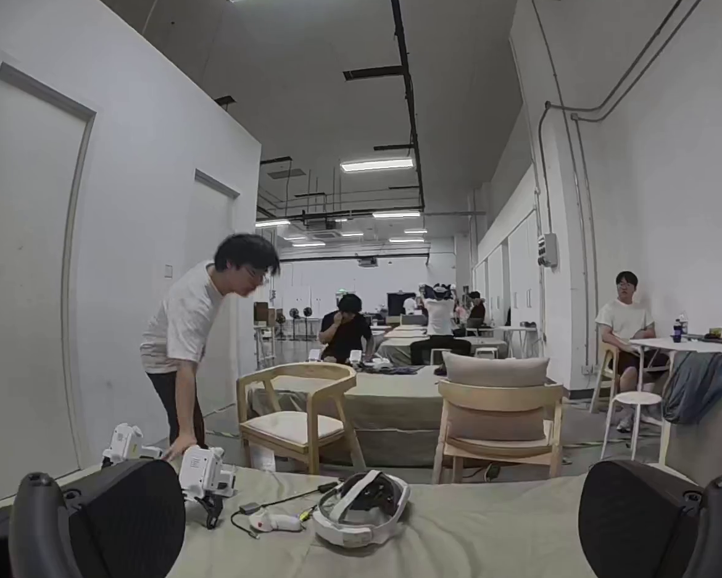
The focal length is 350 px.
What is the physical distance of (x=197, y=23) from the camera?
4.006 m

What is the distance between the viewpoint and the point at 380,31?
4.596 meters

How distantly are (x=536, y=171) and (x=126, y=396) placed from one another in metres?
5.098

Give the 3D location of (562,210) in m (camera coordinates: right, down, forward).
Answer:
(2.219, -0.893, 3.413)

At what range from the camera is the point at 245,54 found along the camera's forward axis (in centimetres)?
492.9

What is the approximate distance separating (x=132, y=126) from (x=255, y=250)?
176.5 centimetres

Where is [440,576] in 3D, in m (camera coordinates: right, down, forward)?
(0.149, 0.569, 0.528)

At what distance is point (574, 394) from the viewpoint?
3.176 m

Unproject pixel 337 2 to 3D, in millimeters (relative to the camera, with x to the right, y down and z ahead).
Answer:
(-399, -4088, 3944)

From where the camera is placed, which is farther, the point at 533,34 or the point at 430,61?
the point at 430,61

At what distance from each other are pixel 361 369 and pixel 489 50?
18.143 ft

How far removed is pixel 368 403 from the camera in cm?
203.3

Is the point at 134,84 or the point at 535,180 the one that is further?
the point at 535,180

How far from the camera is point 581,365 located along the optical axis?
3.180 m

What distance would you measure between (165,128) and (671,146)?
420.1 cm

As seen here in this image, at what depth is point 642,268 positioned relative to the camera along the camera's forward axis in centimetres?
269.1

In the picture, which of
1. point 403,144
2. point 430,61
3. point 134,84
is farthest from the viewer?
point 403,144

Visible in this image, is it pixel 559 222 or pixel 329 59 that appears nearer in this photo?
pixel 559 222

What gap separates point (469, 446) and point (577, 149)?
359.8 cm

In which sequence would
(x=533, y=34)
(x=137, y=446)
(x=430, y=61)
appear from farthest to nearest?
(x=430, y=61) > (x=533, y=34) > (x=137, y=446)

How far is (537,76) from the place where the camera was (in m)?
3.680

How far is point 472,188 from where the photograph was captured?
8467 millimetres

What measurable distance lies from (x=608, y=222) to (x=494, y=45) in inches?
145.91
